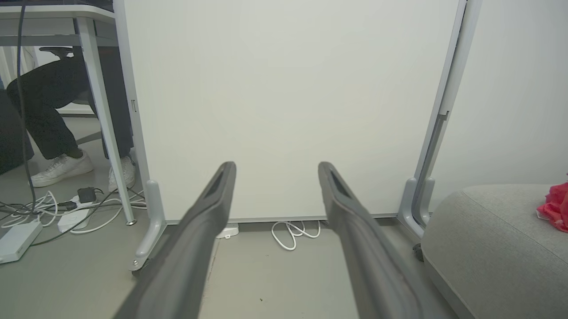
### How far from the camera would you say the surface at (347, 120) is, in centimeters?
72.3

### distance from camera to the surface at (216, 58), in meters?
0.616

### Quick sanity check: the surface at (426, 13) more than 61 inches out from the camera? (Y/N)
N

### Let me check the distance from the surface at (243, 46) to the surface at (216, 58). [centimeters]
8.3

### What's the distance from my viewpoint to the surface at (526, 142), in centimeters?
81.1

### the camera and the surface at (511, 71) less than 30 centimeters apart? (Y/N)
N

